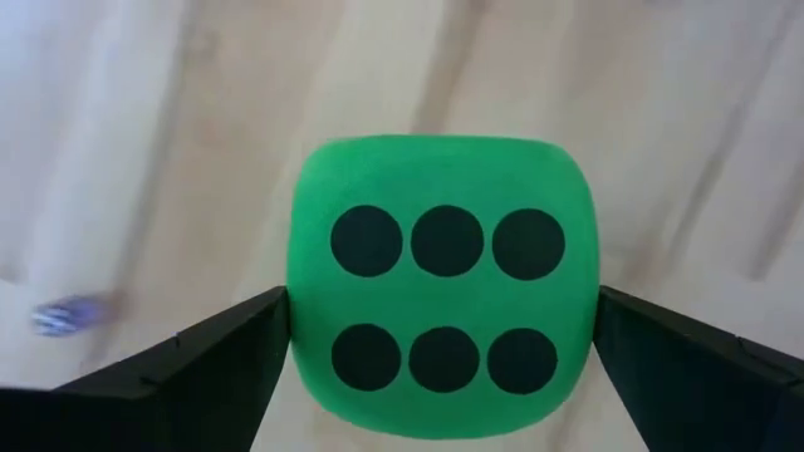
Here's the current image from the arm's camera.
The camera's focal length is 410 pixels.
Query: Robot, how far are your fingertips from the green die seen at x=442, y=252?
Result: 2.0 centimetres
